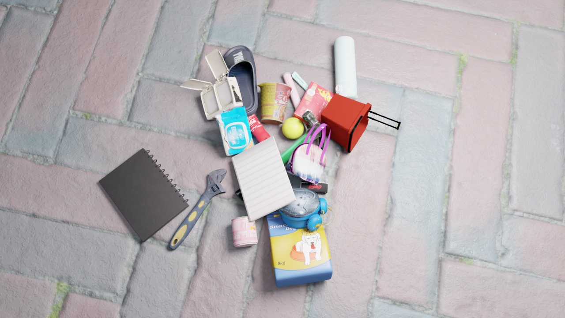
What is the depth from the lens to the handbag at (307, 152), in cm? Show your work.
Opposite edges: (327, 124), (300, 178)
Actual size across the line of sight ~ 17.1 cm
Apparent size = sqrt((327 - 300)**2 + (178 - 124)**2) = 60 px
Focal length ~ 410 px
Distance from the camera = focal length * actual size / apparent size = 410 * 17.1 / 60 = 116.9 cm
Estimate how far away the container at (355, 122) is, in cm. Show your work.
Opposite edges: (337, 94), (396, 129)
Actual size across the line of sight ~ 19.9 cm
Apparent size = sqrt((396 - 337)**2 + (129 - 94)**2) = 69 px
Distance from the camera = focal length * actual size / apparent size = 410 * 19.9 / 69 = 118.2 cm
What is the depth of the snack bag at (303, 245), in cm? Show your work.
Opposite edges: (278, 211), (289, 286)
Actual size across the line of sight ~ 20.8 cm
Apparent size = sqrt((289 - 278)**2 + (286 - 211)**2) = 76 px
Distance from the camera = focal length * actual size / apparent size = 410 * 20.8 / 76 = 112.2 cm
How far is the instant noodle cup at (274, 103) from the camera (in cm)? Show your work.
Opposite edges: (274, 82), (274, 124)
Actual size across the line of sight ~ 12.7 cm
Apparent size = 124 - 82 = 42 px
Distance from the camera = focal length * actual size / apparent size = 410 * 12.7 / 42 = 124.0 cm
